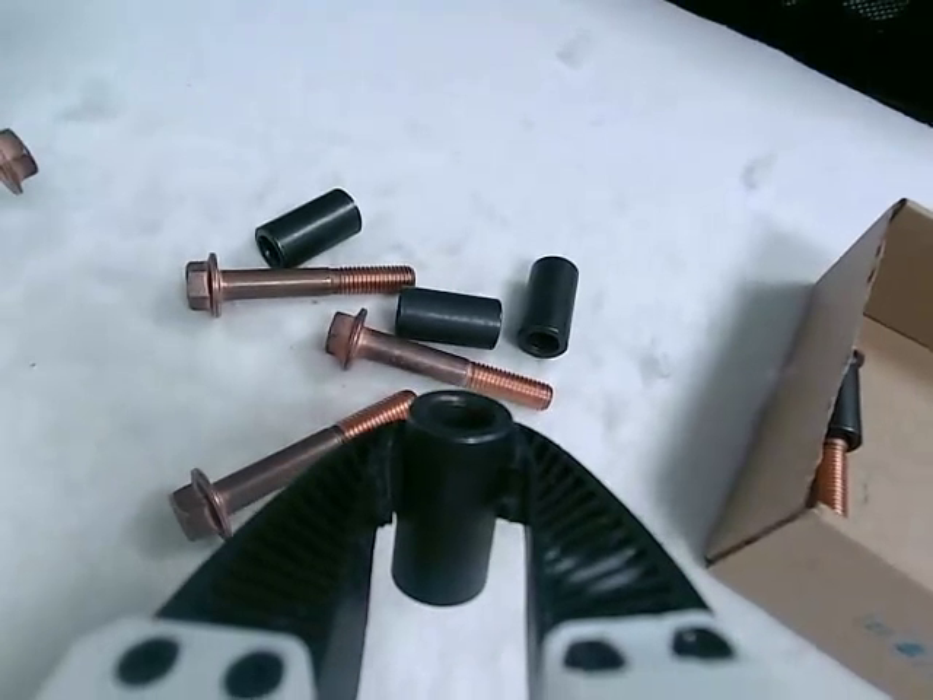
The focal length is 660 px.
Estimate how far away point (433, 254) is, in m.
0.24
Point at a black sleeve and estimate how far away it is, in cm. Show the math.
Pixel: (446, 495)
Opposite edges: (445, 605), (471, 394)
Size in pixels = √((471 - 445)² + (605 - 394)²) = 213 px
Physical size ≈ 4.3 cm
Depth = focal length · physical size / size in pixels = 660 · 4.3 / 213 = 13.3 cm
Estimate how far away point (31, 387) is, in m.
0.18
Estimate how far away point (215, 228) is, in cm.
23.0
